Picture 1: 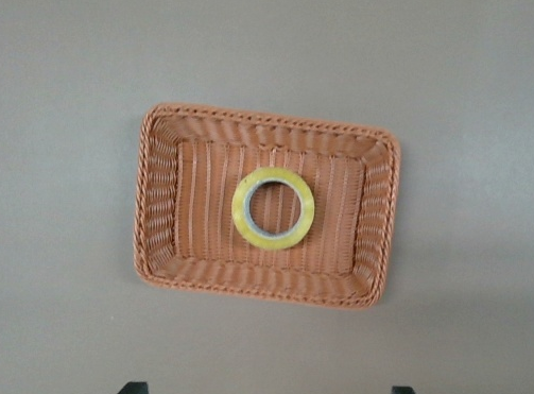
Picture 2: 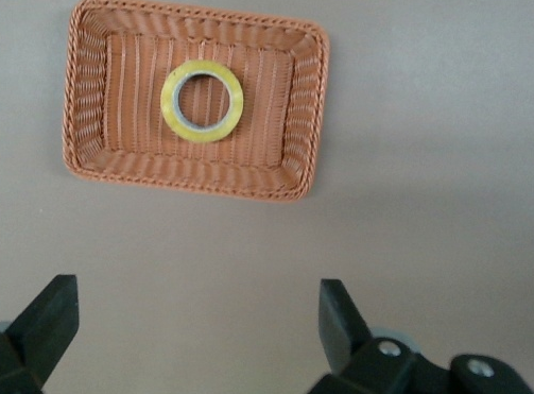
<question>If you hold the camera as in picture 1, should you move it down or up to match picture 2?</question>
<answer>down</answer>
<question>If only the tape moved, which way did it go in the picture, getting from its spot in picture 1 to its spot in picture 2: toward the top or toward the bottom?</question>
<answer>toward the top</answer>
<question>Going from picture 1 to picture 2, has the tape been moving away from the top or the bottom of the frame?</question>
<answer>the bottom</answer>
